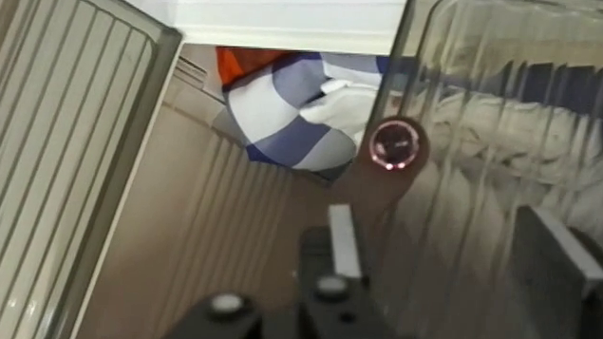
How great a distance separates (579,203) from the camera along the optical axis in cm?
23.2

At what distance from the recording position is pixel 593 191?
231 millimetres

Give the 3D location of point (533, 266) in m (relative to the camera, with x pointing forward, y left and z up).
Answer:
(0.157, -0.052, -0.022)

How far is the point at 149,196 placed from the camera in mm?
457

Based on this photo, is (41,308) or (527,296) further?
(41,308)

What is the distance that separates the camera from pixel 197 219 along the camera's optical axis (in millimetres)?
489

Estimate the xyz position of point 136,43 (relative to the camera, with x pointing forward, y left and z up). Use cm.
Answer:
(39.5, 9.3, 7.1)

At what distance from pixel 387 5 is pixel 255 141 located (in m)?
0.18

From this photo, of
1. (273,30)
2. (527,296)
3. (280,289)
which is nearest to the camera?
(527,296)

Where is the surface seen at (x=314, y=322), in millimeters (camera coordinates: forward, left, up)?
(117, -2, -26)

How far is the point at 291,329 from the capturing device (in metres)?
0.12

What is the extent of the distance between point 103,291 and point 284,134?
6.06 inches

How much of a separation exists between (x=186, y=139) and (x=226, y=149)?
0.04m

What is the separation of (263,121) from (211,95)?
4.6 centimetres

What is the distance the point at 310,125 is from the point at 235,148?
0.230 feet

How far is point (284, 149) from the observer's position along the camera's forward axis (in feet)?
1.55

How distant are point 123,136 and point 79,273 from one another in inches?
3.14

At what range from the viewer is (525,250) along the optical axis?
16.2 cm

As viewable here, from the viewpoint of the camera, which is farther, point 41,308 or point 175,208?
point 175,208

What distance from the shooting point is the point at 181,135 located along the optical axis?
1.542 ft

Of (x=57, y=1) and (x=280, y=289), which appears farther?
(x=280, y=289)

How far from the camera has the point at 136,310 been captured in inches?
18.30

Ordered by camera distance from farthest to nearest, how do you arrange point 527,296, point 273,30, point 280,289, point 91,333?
point 280,289 → point 91,333 → point 273,30 → point 527,296
